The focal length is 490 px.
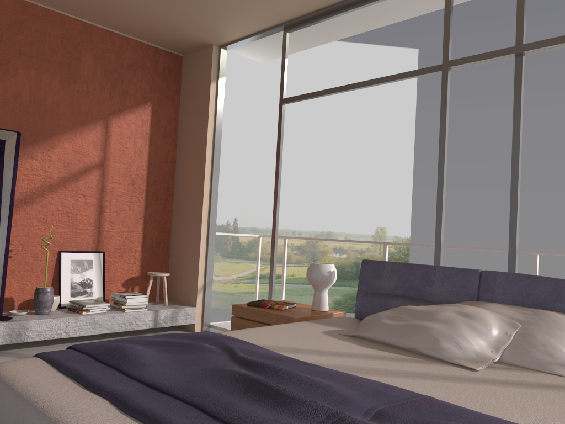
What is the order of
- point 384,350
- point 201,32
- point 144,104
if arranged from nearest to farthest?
point 384,350 < point 201,32 < point 144,104

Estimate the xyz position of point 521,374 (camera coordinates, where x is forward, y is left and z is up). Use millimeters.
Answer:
(2062, -1008, -683)

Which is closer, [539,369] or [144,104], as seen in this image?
[539,369]

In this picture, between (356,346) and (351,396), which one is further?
(356,346)

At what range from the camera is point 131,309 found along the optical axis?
477 centimetres

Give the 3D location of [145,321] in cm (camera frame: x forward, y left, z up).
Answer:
(483, 135, -108)

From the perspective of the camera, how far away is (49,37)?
4719 mm

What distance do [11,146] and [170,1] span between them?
6.19 ft

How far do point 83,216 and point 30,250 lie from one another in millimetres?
591

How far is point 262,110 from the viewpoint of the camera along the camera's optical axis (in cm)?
2255

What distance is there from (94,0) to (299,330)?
12.0 feet

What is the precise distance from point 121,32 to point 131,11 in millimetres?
608

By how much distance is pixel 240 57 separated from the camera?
2254 centimetres

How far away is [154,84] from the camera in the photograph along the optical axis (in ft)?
18.2

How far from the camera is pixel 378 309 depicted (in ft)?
10.0

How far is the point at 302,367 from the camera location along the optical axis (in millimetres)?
1869

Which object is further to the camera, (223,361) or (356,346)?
(356,346)

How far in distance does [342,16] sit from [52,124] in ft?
9.73

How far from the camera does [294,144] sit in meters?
22.7

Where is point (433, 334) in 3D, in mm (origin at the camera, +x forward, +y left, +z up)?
(2314, -714, -581)

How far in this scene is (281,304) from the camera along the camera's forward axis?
3.58m

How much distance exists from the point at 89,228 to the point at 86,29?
202 centimetres

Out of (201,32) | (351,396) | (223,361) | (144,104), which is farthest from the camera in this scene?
(144,104)
